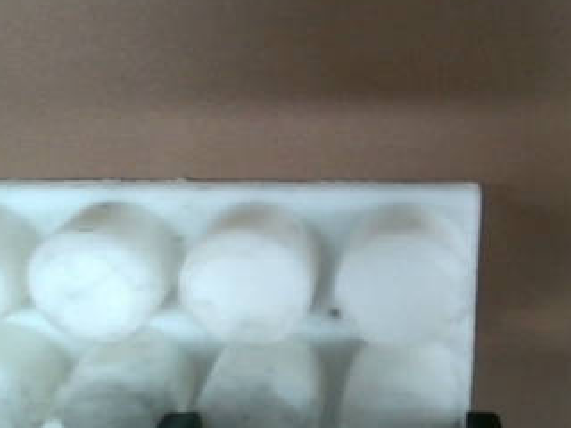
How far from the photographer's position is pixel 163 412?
0.159 m

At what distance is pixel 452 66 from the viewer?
13.7 centimetres

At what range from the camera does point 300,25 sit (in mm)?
140

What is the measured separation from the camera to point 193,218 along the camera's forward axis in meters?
0.157

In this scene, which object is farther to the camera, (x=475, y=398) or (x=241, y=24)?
(x=475, y=398)

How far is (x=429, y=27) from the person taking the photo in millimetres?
135

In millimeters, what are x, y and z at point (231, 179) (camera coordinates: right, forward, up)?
(-12, 156, 8)

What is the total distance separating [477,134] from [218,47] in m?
0.057

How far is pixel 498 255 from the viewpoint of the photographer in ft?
0.496

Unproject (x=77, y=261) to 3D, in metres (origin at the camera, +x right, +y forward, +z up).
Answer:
(-0.042, 0.150, -0.010)

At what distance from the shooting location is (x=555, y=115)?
0.137 meters

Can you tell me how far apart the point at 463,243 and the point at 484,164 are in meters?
0.018

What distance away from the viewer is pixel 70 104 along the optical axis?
0.155 m

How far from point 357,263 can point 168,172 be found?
4.8 cm

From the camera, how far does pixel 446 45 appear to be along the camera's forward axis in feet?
0.445

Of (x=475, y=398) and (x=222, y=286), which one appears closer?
(x=222, y=286)

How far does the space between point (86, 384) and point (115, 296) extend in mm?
24

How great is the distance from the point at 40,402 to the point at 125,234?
4.7 cm

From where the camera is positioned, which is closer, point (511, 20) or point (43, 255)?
point (511, 20)

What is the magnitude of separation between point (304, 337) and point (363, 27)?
7.0 centimetres

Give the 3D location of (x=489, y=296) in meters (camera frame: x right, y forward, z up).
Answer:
(0.047, 0.155, -0.019)
